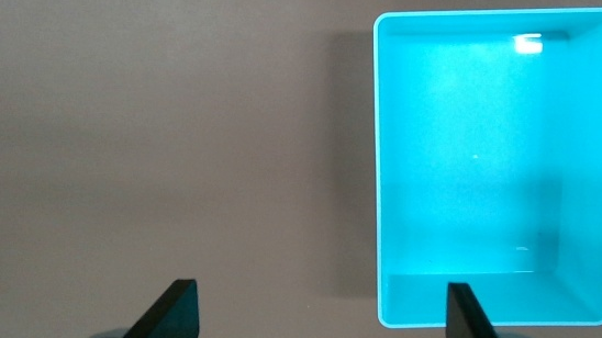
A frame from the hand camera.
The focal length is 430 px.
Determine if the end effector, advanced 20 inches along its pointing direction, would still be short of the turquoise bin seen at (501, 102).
No

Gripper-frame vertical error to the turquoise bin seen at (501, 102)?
It's 6.2 centimetres up.

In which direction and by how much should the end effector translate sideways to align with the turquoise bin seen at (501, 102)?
Probably 18.9 centimetres right.

